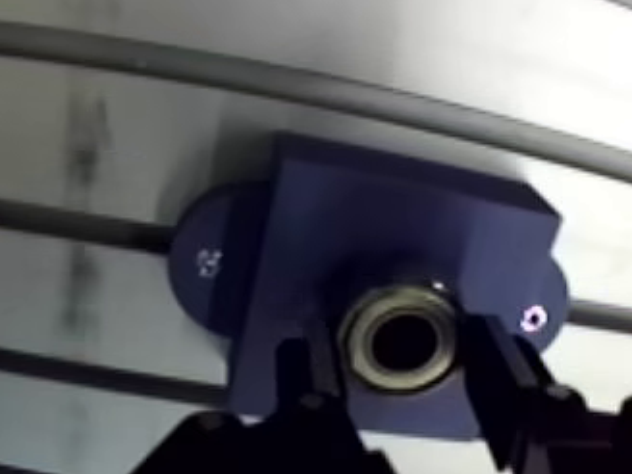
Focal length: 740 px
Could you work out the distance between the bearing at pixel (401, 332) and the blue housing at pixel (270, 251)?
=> 1.5 in.
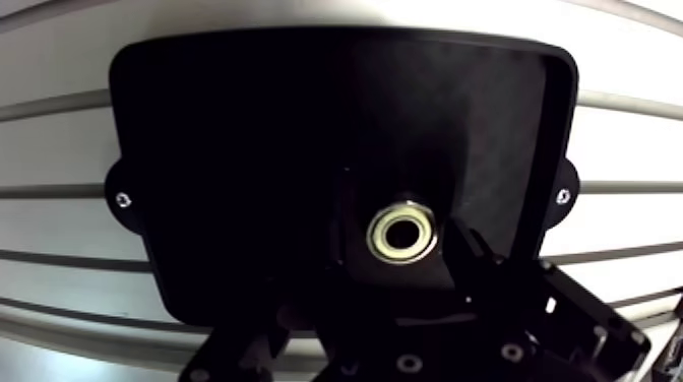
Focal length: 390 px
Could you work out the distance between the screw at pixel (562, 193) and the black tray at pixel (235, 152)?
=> 6.4 in.
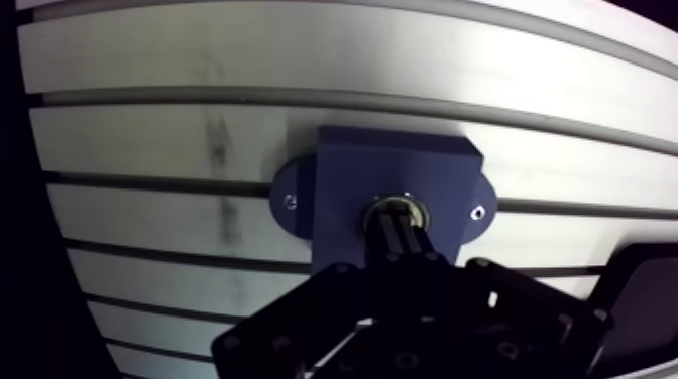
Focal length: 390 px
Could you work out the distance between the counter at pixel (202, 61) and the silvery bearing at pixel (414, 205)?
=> 4.7 in.
